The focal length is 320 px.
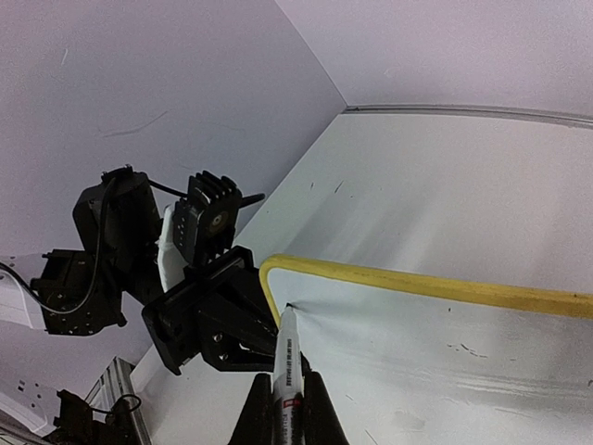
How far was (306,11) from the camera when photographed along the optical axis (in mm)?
528

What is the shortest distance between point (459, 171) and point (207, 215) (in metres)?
0.345

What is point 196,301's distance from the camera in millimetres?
205

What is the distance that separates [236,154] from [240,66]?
172 millimetres

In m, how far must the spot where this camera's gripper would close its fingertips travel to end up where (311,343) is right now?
0.077

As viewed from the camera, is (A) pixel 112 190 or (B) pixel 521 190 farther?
(B) pixel 521 190

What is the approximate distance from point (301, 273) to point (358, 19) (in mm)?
513

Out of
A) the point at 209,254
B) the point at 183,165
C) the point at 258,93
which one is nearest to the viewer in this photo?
the point at 209,254

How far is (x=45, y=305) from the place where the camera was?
21.4cm

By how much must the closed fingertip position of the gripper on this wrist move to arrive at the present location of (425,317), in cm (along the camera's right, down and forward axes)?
(4.6, -1.8, 0.9)

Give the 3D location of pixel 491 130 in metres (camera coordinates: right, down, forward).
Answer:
(0.289, -0.134, 0.382)

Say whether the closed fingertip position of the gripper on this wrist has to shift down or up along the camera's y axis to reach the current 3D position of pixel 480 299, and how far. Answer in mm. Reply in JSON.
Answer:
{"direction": "up", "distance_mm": 28}

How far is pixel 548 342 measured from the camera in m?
0.071

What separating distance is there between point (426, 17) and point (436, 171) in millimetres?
239

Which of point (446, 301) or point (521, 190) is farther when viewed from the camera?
point (521, 190)

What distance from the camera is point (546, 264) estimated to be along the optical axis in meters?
0.240

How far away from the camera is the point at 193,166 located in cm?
55.3

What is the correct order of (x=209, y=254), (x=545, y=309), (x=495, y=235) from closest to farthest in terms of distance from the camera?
(x=545, y=309), (x=209, y=254), (x=495, y=235)

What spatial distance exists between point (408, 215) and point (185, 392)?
41.0cm

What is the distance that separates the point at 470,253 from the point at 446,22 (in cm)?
33.3

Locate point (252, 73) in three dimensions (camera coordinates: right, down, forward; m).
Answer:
(-0.072, -0.290, 0.570)

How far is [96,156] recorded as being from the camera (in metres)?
0.454

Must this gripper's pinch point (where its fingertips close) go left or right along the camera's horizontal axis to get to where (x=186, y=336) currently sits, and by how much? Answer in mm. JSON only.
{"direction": "left", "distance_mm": 75}

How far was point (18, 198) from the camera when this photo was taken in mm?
391

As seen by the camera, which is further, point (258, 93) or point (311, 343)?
point (258, 93)

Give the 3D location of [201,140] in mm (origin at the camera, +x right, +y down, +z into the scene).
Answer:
(-159, -150, 550)

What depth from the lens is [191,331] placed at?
0.209 metres
